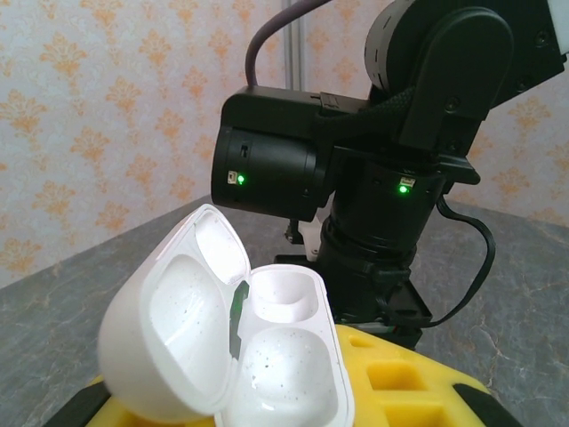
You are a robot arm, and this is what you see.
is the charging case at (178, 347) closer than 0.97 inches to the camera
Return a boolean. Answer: False
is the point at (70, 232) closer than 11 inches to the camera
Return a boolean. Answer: False
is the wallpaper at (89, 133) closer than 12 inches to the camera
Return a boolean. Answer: False
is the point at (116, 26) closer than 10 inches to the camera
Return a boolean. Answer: False
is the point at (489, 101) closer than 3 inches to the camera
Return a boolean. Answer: False
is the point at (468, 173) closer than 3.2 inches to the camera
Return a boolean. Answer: False
